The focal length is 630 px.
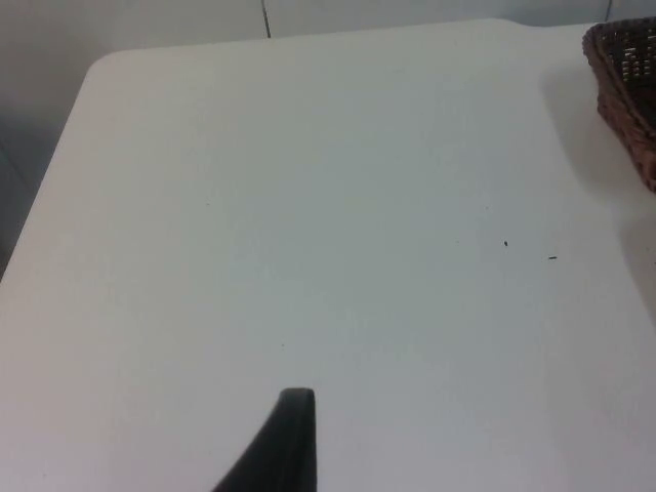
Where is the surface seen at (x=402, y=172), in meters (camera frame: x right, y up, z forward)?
(0.065, 0.079, 0.583)

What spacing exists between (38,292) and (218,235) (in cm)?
15.3

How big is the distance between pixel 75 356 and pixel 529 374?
1.093 ft

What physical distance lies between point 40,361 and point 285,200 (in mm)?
239

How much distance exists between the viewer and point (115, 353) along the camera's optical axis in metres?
0.478

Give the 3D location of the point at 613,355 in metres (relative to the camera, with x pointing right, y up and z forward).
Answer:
(0.196, -0.068, 0.443)

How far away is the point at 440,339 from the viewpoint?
0.463 meters

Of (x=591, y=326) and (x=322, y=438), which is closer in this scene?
(x=322, y=438)

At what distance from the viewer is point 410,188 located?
56.9 cm

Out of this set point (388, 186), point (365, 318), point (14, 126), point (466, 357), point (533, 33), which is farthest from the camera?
point (14, 126)

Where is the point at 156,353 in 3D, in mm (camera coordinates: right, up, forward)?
(-132, -72, 475)

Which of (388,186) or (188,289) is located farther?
(388,186)

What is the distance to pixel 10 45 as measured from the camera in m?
0.749

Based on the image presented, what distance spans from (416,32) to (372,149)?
8.31 inches

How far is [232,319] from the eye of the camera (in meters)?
0.490

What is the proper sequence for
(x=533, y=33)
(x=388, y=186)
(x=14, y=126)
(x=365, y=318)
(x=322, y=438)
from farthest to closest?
(x=14, y=126), (x=533, y=33), (x=388, y=186), (x=365, y=318), (x=322, y=438)

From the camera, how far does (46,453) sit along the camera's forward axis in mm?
429

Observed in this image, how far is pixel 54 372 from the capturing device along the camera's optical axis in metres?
0.471

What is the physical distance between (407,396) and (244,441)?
115mm

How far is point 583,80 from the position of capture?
25.55 inches

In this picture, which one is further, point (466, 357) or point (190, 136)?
point (190, 136)

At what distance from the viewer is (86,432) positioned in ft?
1.434

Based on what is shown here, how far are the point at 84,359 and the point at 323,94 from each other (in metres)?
0.363
